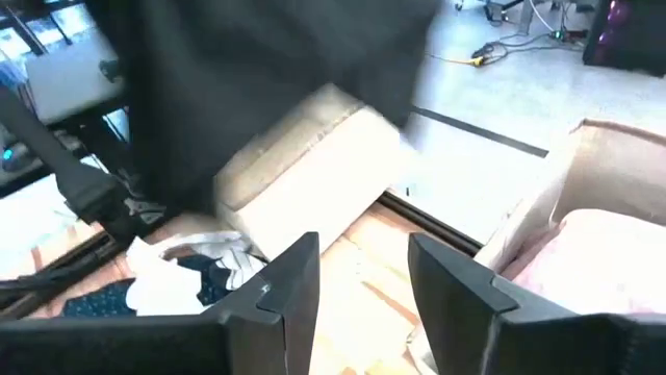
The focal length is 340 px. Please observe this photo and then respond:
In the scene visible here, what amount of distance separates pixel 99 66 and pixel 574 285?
1.264m

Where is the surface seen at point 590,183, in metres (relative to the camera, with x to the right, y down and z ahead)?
(0.287, -0.006, 0.383)

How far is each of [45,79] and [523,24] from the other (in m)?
3.405

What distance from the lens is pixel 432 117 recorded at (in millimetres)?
2362

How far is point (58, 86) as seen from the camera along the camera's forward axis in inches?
37.69

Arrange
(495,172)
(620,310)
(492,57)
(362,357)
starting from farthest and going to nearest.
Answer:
(492,57) → (495,172) → (362,357) → (620,310)

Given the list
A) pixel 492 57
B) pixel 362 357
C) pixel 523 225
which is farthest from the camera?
pixel 492 57

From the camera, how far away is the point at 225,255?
0.539 metres

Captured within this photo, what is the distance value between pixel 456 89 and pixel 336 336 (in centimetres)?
247.0

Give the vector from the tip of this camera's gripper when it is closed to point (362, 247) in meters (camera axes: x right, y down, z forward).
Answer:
(0.028, 0.080, 0.461)

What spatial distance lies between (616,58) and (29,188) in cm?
323.3

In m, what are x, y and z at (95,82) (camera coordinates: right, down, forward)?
(-0.685, -0.297, 0.935)

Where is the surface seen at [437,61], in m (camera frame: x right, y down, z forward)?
(0.845, -1.095, 2.907)

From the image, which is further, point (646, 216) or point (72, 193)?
point (72, 193)

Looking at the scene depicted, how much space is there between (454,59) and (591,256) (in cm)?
295.6

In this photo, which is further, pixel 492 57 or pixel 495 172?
pixel 492 57

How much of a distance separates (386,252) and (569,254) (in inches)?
11.99

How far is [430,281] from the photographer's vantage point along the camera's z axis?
0.287 feet

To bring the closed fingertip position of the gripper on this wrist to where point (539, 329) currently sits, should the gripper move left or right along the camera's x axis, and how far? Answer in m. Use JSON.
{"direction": "right", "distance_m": 0.019}

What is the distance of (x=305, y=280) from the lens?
0.244 ft

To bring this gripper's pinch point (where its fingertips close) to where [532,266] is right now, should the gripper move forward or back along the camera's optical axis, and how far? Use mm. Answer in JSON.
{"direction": "forward", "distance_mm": 181}

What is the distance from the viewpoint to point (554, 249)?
28.5cm

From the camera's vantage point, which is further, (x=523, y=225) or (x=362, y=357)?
(x=362, y=357)

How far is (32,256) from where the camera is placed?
27.29 inches

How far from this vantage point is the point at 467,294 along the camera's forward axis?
0.227 feet

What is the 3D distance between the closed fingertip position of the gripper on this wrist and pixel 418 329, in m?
0.187

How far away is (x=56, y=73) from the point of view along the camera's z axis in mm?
1036
